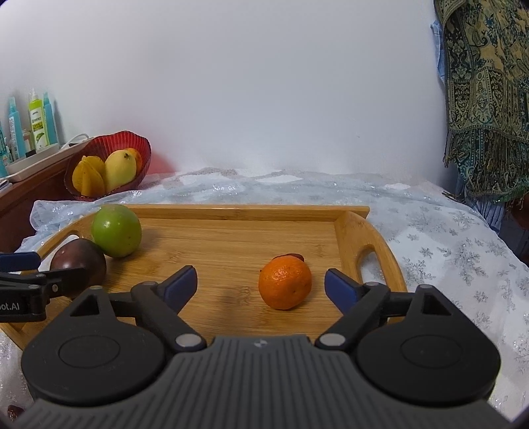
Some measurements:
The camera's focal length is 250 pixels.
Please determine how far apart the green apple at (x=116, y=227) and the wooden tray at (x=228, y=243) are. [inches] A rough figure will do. 5
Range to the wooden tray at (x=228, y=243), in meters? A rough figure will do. 0.26
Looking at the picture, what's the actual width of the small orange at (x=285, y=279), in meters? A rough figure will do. 0.04
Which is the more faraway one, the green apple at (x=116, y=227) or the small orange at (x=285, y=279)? green apple
